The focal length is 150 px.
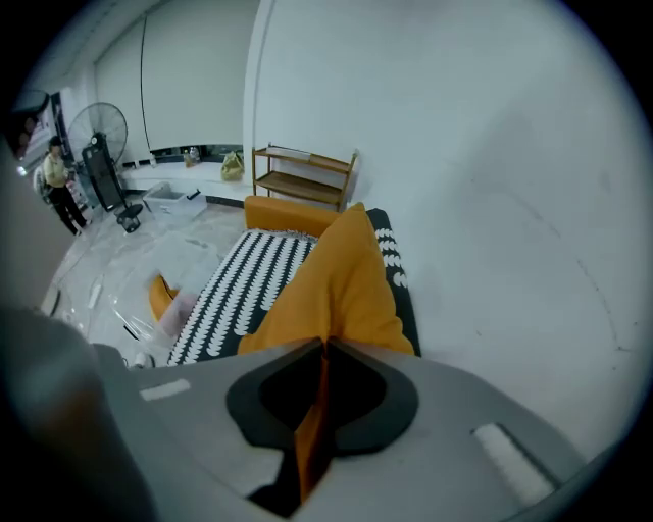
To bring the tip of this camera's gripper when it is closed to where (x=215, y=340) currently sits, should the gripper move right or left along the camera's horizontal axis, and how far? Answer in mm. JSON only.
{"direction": "left", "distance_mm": 359}

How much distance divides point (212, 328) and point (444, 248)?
27.37 inches

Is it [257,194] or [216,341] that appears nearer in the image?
[216,341]

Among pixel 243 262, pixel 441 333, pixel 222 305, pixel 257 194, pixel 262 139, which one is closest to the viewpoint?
pixel 441 333

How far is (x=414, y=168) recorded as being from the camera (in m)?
0.429

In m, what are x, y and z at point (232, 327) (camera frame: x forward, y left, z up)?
(0.441, 0.319, -0.224)

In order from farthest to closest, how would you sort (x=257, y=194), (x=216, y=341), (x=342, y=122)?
1. (x=257, y=194)
2. (x=342, y=122)
3. (x=216, y=341)

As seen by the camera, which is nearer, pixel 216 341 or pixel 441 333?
pixel 441 333

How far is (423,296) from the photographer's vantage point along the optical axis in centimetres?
30.9

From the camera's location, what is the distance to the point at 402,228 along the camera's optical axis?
469 mm

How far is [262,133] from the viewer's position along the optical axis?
0.946m

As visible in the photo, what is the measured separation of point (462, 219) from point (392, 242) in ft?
0.833

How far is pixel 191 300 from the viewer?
28.72 inches

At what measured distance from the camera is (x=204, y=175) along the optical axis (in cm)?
120.7

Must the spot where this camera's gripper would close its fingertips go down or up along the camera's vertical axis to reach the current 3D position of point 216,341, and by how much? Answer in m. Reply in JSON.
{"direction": "down", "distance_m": 0.209}

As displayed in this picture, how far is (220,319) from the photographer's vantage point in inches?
17.66

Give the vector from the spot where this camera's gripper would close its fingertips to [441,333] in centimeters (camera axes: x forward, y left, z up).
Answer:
(12.0, -21.1, -8.0)

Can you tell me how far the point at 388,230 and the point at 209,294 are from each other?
27.93 inches

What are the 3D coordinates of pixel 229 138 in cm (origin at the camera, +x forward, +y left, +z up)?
(107.8, 93.6, 115.8)

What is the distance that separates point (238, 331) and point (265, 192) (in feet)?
4.202

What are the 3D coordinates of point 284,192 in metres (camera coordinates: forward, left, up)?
(1.029, 0.315, 0.490)

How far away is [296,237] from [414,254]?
56.4 centimetres

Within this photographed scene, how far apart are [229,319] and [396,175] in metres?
0.840

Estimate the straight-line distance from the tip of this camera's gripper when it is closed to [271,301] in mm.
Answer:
479

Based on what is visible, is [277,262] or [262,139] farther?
[262,139]

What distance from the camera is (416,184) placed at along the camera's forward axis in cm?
41.4

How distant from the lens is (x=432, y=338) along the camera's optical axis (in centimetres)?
24.6
